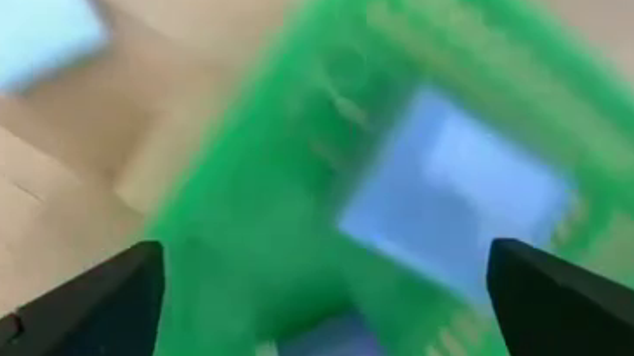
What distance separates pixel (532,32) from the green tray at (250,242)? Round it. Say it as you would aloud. ten centimetres
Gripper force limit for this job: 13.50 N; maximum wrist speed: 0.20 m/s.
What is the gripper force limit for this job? 13.50 N
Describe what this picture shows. A blurry close-up shows a green board-like object with blue block-like shapes on it, lying on a tan surface, with a light-blue item at the upper left and two dark gripper fingers at the bottom corners.
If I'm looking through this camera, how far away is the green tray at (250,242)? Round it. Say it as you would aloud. seventeen centimetres
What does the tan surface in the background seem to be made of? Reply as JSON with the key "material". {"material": "wood"}
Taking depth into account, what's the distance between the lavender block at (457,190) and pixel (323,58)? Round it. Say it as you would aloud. five centimetres
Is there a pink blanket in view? No, there is no pink blanket in view.
